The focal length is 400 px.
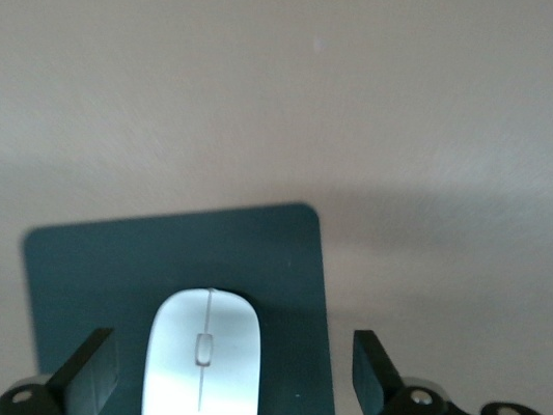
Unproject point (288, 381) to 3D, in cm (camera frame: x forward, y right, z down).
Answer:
(22.3, 0.7, 9.6)

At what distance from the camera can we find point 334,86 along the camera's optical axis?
0.22 m

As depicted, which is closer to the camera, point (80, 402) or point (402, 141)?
point (80, 402)

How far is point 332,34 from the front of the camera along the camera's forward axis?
214mm

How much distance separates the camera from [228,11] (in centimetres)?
21.1

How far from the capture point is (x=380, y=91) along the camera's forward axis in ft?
0.71

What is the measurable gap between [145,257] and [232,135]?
8.1cm

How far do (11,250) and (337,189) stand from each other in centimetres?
18.0

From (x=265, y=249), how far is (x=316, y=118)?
76 millimetres

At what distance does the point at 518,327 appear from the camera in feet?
0.75

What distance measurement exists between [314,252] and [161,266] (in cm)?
8.3

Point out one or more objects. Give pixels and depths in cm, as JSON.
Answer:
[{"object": "white mouse", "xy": [200, 363], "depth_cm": 19.2}]

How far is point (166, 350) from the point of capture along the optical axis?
193 mm

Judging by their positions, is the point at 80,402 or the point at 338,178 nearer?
the point at 80,402

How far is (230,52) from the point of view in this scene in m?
0.21

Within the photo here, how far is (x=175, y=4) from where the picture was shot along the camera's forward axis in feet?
0.69

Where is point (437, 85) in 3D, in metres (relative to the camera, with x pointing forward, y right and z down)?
(0.218, 0.087, -0.066)
